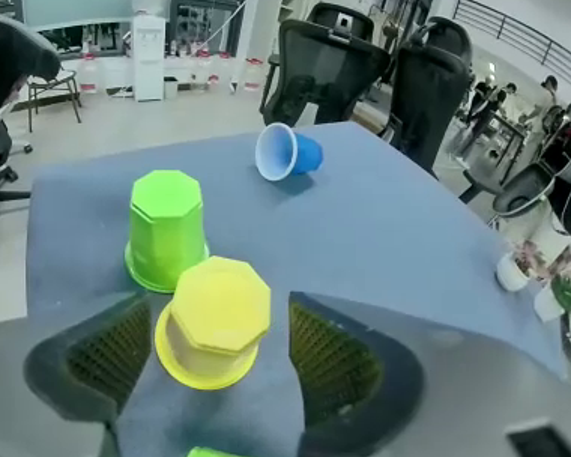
For the spot at pixel (364, 104) and the spot at pixel (134, 95), whose distance to the camera is larger? Tell me briefly.
=> The spot at pixel (364, 104), it's more distant.
Does this frame include the upturned yellow cup?
=> yes
